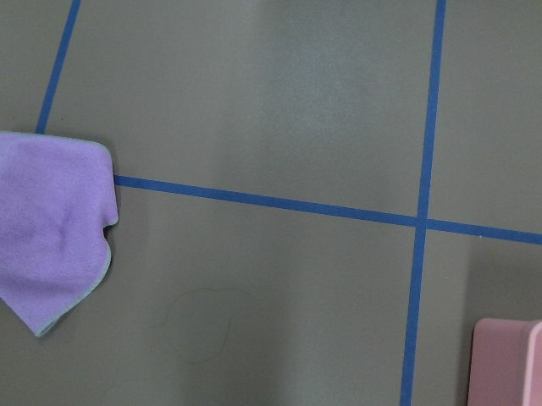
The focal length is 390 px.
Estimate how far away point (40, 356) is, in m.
0.371
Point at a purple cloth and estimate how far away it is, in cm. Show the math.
Location: (57, 189)
Endpoints: (58, 137), (58, 317)
Size in the image = 317 − 137 = 180 px
Real size ≈ 17.0 cm
Distance = focal length × real size / size in the image = 390 × 17.0 / 180 = 36.8 cm
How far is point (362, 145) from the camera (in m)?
0.394
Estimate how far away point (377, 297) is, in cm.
36.9
